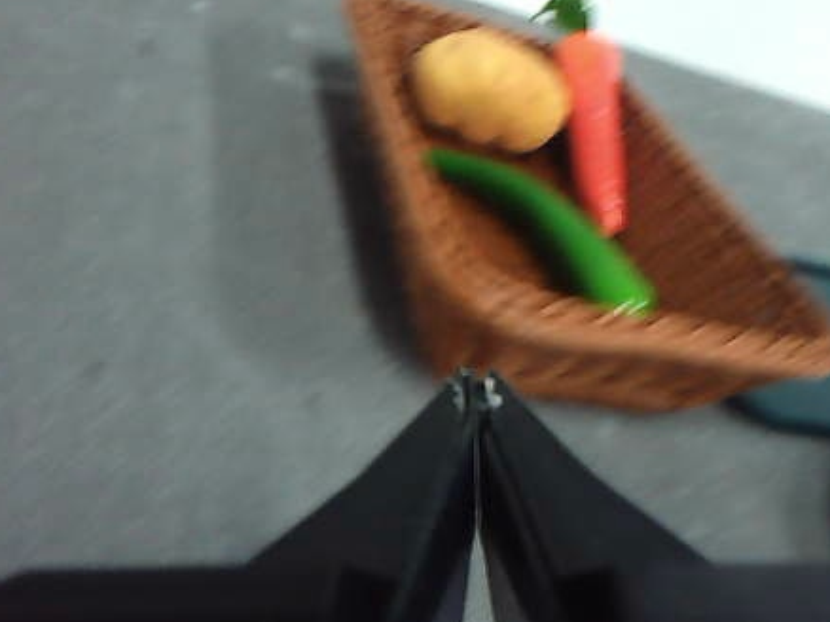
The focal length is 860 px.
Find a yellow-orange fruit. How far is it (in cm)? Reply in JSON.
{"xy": [491, 90], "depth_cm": 46.5}
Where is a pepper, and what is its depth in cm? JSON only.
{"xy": [548, 228], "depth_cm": 40.9}
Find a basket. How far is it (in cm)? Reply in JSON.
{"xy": [690, 292], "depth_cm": 42.5}
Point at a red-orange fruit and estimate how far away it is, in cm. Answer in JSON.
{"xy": [595, 129], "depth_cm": 48.8}
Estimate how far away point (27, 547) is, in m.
0.223
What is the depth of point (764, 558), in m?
0.332
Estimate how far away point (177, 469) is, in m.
0.259
